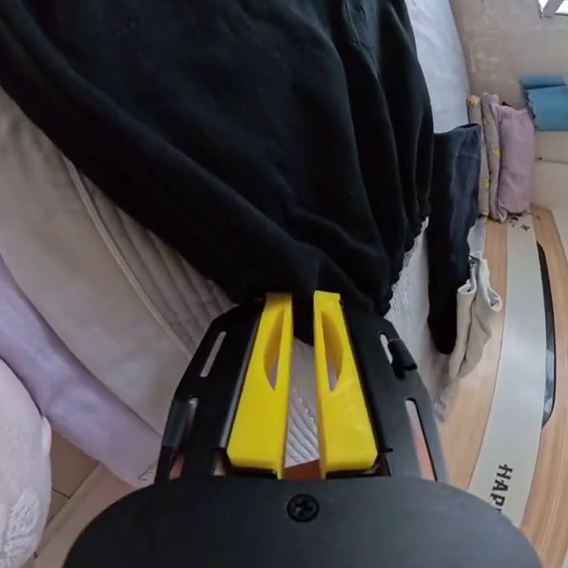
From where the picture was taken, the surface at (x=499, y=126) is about 1.2 m away.
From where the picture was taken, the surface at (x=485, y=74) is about 1.3 m away.
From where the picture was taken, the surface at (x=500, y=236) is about 1.3 m away.
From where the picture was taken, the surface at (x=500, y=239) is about 1.3 m away.
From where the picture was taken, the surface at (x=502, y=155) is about 1.3 m away.
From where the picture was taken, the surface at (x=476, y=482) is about 0.5 m away.
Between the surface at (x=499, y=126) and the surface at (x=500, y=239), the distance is 0.7 m.
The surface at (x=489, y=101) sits 1.1 m from the camera.
